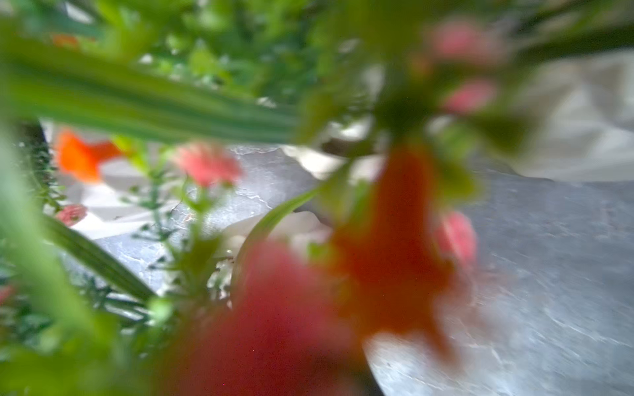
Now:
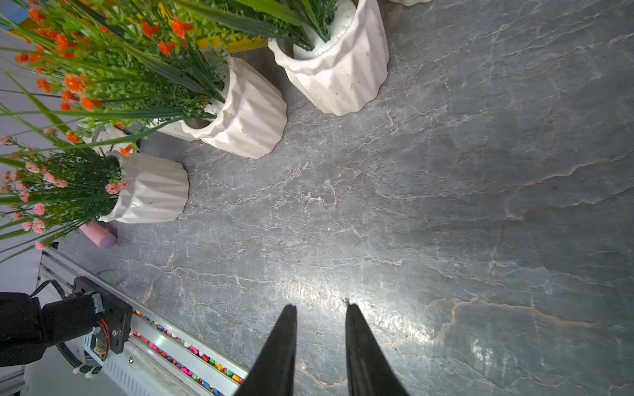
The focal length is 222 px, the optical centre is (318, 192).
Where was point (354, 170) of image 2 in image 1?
[520, 266]
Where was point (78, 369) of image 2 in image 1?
out of view
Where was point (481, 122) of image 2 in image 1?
out of view
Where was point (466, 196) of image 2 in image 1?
out of view
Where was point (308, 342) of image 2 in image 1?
out of view
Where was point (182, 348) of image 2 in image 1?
out of view
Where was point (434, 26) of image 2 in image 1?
out of view
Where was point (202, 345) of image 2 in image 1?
out of view
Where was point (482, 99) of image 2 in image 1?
out of view
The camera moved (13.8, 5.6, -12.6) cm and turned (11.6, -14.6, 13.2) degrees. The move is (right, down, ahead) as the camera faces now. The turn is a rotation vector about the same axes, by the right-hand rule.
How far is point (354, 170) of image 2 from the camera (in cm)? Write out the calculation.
Match in image 1: (520, 266)
Lens distortion: small
Corrected for the turn = (520, 266) rotated by (-11.6, 14.6, -13.2) degrees = (715, 278)
Shift in x = 715 - 354 = 361 px
Pixels from centre = 715 - 318 = 397 px
Depth = (focal length * move right - pixels from centre * move ahead) / shift = (222 * 13.8 - 397 * (-12.6)) / 361 = (3063.6 - (-5002.2)) / 361 = 8065.8 / 361 = 22.3 cm
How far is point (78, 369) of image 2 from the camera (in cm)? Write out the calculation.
Match in image 1: out of view, so can't triangulate
Depth ~ 39.3 cm
